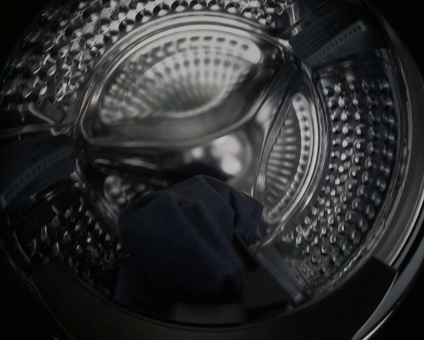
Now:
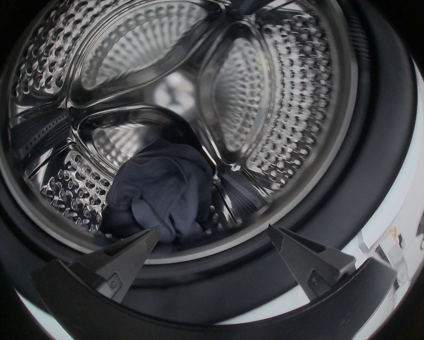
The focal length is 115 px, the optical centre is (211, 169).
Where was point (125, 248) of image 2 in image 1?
on the gripper
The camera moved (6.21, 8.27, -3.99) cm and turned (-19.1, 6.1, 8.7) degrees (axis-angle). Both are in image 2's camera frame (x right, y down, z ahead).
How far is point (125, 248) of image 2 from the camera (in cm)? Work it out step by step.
In image 1: it moves with the camera, so can't triangulate
Estimated depth ~ 5.1 cm
